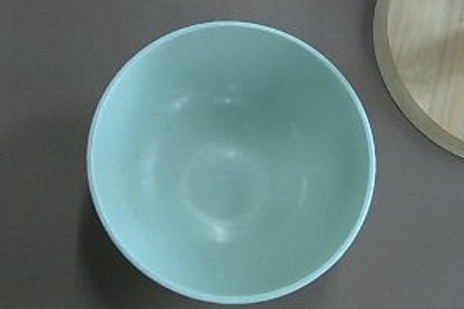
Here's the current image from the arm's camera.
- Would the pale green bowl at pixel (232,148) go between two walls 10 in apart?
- Yes.
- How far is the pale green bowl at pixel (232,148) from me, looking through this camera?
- 38.9 cm.
